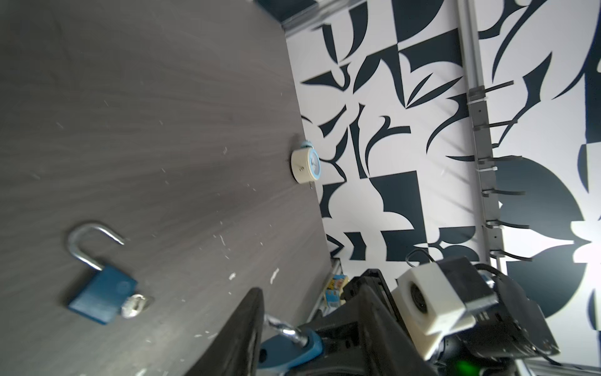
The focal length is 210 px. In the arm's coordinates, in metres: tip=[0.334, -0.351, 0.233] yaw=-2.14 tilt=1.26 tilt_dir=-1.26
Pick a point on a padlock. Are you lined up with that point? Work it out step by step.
Padlock: at (99, 302)
Where the gripper would land if it went straight down: (84, 285)
Gap right in the picture ≈ 0.012 m
Gap up in the picture ≈ -0.013 m
Picture right, in the arm's axes = (cos(yaw), sin(yaw)) = (cos(-2.14), sin(-2.14)) = (-0.539, -0.842)
Picture up, in the arm's axes = (-sin(yaw), cos(yaw)) = (0.842, -0.539)
Move = gap right * picture right + gap up * picture up = 0.012 * (-0.539, -0.842) + (-0.013) * (0.842, -0.539) = (-0.017, -0.003) m
New position = tip + move = (0.334, -0.351) + (-0.017, -0.003) = (0.317, -0.354) m
Length of the move = sqrt((-0.017)^2 + (-0.003)^2) = 0.017 m
Lined up (within 0.02 m)? 0.017 < 0.02, so yes
